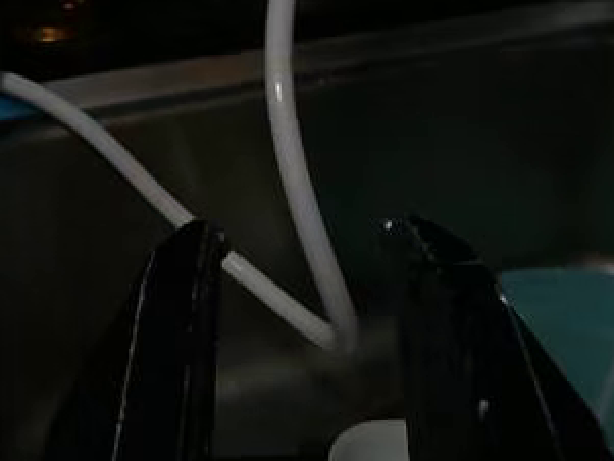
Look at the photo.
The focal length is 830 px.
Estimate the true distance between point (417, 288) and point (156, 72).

Close to 14.5 in.

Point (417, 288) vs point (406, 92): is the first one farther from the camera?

No

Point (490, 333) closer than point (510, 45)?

Yes

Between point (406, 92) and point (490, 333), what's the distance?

Looks like 16.2 in.

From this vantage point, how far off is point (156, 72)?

The depth is 17.4 in.

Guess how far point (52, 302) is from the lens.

It's about 17.1 in away.

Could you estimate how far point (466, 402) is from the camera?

About 3.2 in from the camera.

